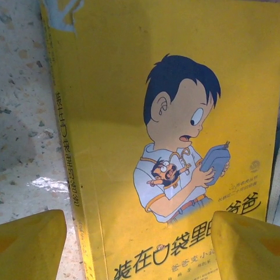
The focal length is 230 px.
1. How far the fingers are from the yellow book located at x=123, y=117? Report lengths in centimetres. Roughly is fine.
5 cm
